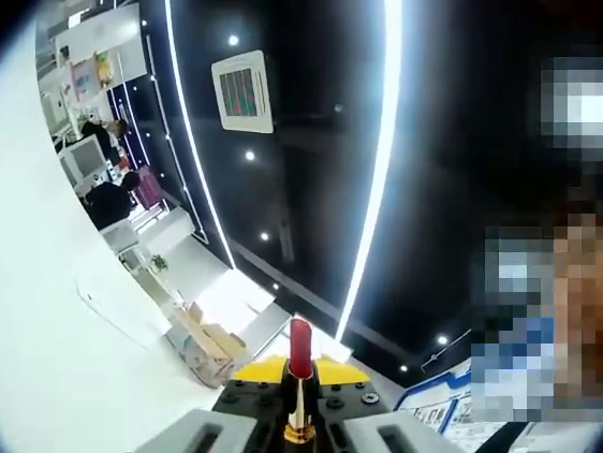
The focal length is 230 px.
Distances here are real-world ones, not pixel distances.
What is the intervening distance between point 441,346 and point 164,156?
24.164ft

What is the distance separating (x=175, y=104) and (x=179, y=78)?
851 millimetres

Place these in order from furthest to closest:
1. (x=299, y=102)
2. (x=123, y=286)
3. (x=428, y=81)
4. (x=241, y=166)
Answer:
(x=241, y=166)
(x=299, y=102)
(x=428, y=81)
(x=123, y=286)

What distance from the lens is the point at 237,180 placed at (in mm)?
3721

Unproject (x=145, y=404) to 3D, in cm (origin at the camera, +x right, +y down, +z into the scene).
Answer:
(-19.7, 21.3, 16.4)

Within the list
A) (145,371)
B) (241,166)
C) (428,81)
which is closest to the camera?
(145,371)

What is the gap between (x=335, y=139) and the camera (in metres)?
2.249

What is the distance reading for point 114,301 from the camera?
1.232ft

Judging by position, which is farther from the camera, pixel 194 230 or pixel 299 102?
pixel 194 230

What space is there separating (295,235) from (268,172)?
1090 millimetres

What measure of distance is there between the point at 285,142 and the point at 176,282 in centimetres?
517.1

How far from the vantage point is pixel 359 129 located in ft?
6.631

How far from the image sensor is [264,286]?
5.760 meters

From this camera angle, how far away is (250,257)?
5000mm

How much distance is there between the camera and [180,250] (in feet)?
21.205

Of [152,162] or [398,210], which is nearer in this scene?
[398,210]

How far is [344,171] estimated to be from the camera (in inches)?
95.03

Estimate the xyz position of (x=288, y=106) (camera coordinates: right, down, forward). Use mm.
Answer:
(-147, -1365, 2319)

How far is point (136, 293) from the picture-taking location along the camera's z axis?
716mm

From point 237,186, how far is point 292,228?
1241 mm

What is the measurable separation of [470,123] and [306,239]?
9.029ft

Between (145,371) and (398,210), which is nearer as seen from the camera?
(145,371)

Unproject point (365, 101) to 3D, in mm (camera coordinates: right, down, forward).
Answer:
(586, -1175, 1821)
